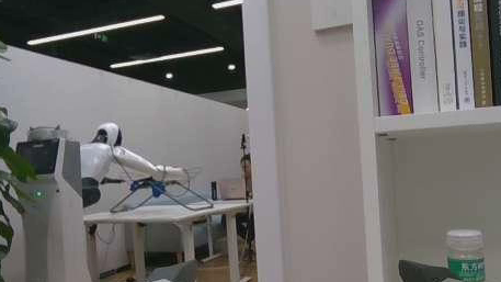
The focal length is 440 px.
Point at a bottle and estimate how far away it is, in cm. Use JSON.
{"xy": [466, 243], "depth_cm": 49.3}
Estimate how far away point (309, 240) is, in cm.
78.7
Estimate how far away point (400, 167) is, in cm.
72.4
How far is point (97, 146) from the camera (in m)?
2.85
